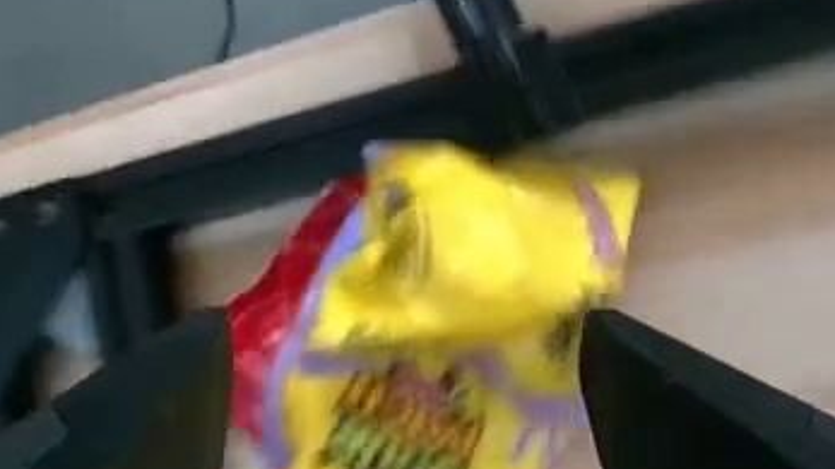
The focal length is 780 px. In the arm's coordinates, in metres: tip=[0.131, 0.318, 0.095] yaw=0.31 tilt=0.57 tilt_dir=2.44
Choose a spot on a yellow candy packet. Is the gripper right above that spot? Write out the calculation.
Yellow candy packet: pixel (427, 410)
Spot straight below the gripper: (488, 336)
Gap right in the picture ≈ -0.017 m
Gap up in the picture ≈ -0.018 m
Picture right, in the arm's axes = (cos(yaw), sin(yaw)) = (cos(0.31), sin(0.31)) = (0.952, 0.305)
Picture up, in the arm's axes = (-sin(yaw), cos(yaw)) = (-0.305, 0.952)
Move = gap right × picture right + gap up × picture up = -0.017 × (0.952, 0.305) + (-0.018) × (-0.305, 0.952) = (-0.011, -0.022) m
Target = tip + move = (0.131, 0.318) + (-0.011, -0.022) = (0.120, 0.296) m
Length of the move = √((-0.011)² + (-0.022)²) = 0.025 m
Lined up (within 0.02 m)? 0.025 ≥ 0.02, so no
